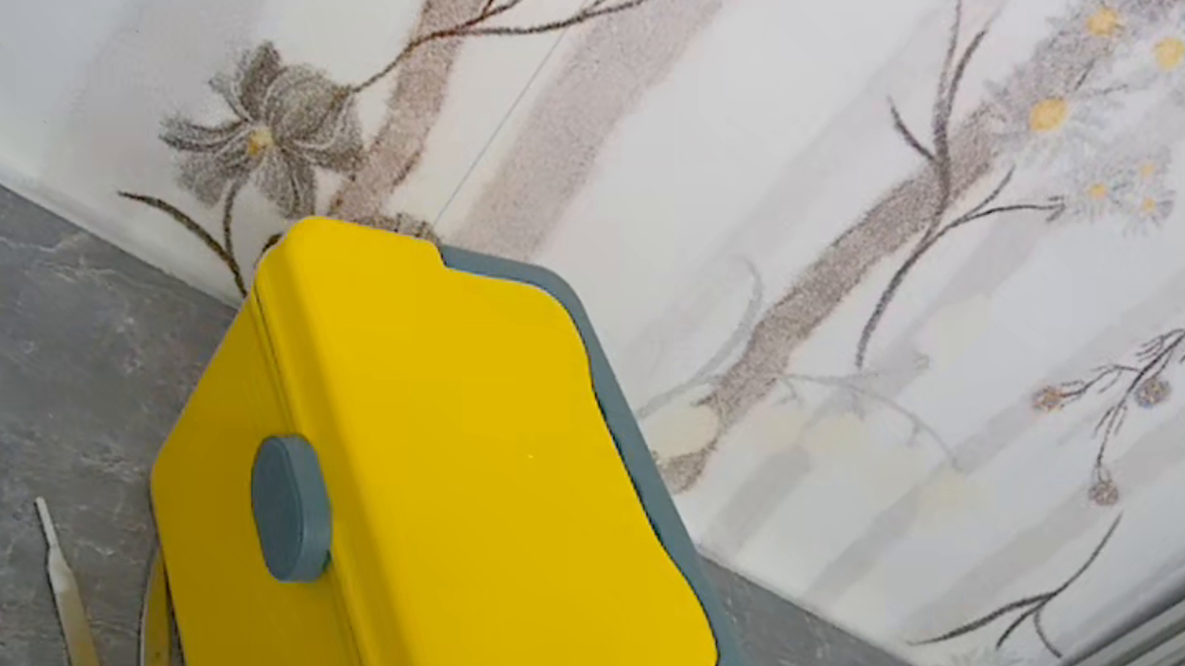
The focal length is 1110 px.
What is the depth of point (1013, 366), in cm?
65.6
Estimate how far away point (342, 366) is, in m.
0.37
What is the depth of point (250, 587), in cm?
38.9
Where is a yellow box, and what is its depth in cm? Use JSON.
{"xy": [433, 566], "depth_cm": 34.3}
